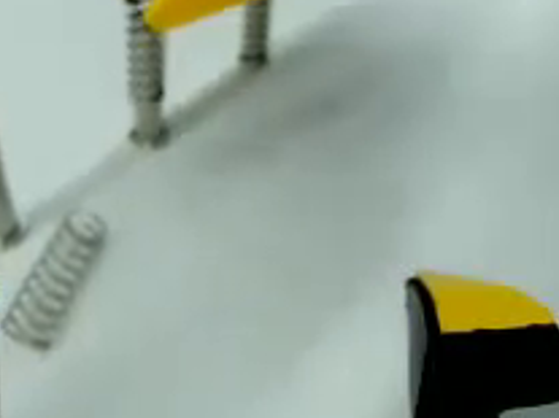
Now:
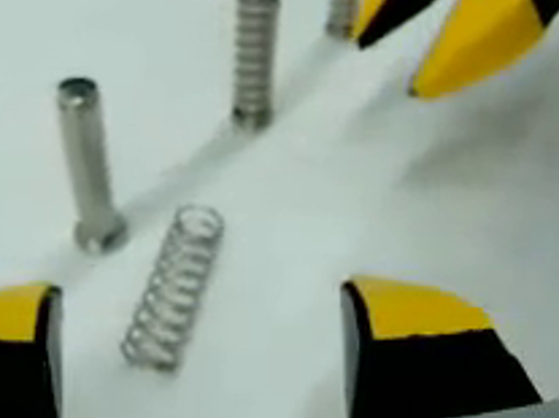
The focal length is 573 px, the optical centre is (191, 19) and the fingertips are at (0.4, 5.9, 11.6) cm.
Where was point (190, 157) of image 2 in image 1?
[90, 169]
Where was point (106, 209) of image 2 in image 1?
[6, 211]
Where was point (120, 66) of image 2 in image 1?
[37, 86]
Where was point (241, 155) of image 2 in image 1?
[137, 167]
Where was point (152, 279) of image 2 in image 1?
[35, 269]
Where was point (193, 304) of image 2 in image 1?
[71, 293]
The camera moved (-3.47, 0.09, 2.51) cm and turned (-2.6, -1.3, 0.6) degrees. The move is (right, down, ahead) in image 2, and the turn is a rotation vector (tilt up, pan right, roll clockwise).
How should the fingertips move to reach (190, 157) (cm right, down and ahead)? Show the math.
Match in image 1: (90, 169)
Lens distortion: small
Without the rotation = (90, 169) rotated by (2.6, 1.3, -0.6) degrees = (106, 142)
Disparity in x = 106 - 190 = -84 px
Pixels from centre = 106 - 191 = -85 px
Depth = (focal length * move right - pixels from centre * move ahead) / disparity = (573 * (-3.47) - (-85) * 2.51) / (-84) = (-1988.31 - (-213.35)) / (-84) = -1774.96 / (-84) = 21.1 cm
Right of the camera = (x - centre x) * depth / focal length = (190 - 191) * 21.1 / 573 = 0.0 cm
Down from the camera = (y - centre y) * depth / focal length = (157 - 19) * 21.1 / 573 = 5.1 cm
Offset = (right, down, depth) - fingertips = (0.0, 5.1, 21.1) - (0.4, 5.9, 11.6) = (-0.4, -0.8, 9.5) cm
Between the fingers? no
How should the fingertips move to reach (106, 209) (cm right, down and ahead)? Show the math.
Match in image 1: (6, 211)
Lens distortion: too large to triangulate
Depth: about 16.0 cm
Right of the camera: about -2.5 cm
Down from the camera: about 5.6 cm
Offset = (right, down, depth) - fingertips = (-2.5, 5.6, 16.0) - (0.4, 5.9, 11.6) = (-2.9, -0.3, 4.4) cm
Between the fingers? no
